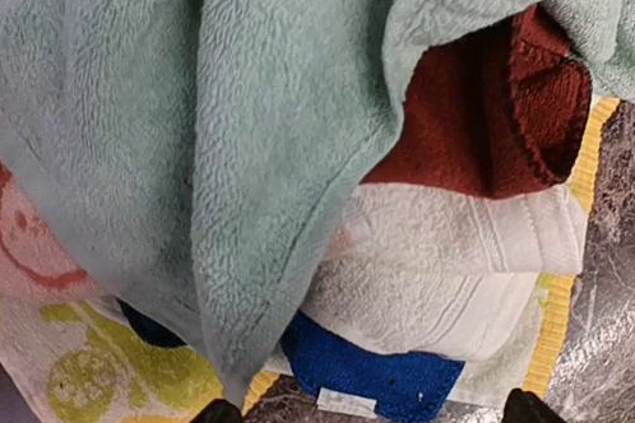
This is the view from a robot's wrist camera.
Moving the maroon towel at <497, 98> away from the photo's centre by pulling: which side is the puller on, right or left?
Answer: Right
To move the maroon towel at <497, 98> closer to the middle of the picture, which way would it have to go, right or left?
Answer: Left
